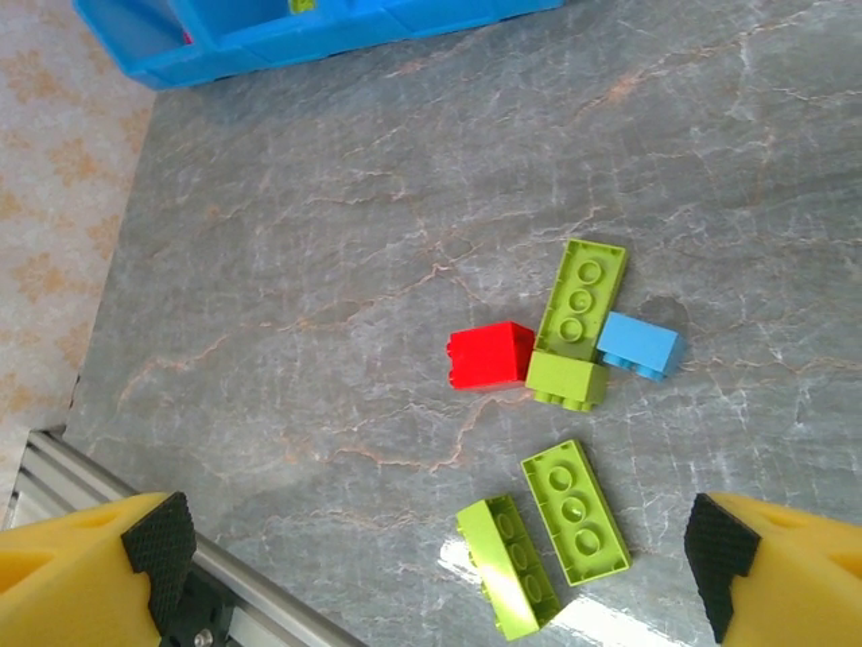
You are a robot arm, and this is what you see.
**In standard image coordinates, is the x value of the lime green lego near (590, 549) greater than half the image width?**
Yes

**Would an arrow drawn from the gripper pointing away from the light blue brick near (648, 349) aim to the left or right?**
Left

